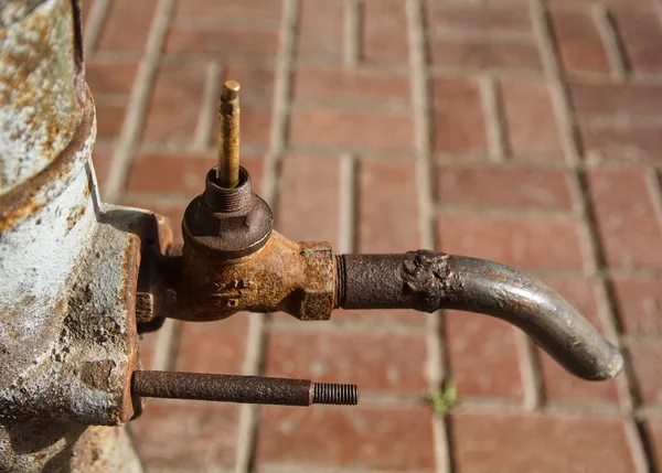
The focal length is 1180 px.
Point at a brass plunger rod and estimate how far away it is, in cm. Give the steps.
Position in the image: (228, 136)
Endpoints: (227, 187), (230, 81)
Span in the image = √((230 - 227)² + (187 - 81)²) = 106 px
True span ≈ 3.8 cm
Depth = focal length × true span / span in the image = 1180 × 3.8 / 106 = 42.3 cm
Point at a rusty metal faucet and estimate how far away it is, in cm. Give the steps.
Position in the image: (332, 282)
Endpoints: (167, 259), (620, 355)
Span in the image = √((620 - 167)² + (355 - 259)²) = 463 px
True span ≈ 18.7 cm
Depth = focal length × true span / span in the image = 1180 × 18.7 / 463 = 47.7 cm
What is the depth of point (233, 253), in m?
0.455
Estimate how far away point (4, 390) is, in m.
0.436
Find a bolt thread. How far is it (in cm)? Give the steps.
Position in the image: (335, 394)
Endpoints: (312, 393), (358, 396)
Span in the image = √((358 - 312)² + (396 - 393)²) = 46 px
True span ≈ 1.8 cm
Depth = focal length × true span / span in the image = 1180 × 1.8 / 46 = 46.2 cm
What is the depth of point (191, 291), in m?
0.478
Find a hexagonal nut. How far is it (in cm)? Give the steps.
Position in the image: (317, 281)
Endpoints: (317, 319), (318, 243)
Span in the image = √((318 - 317)² + (319 - 243)²) = 76 px
True span ≈ 3.1 cm
Depth = focal length × true span / span in the image = 1180 × 3.1 / 76 = 48.1 cm
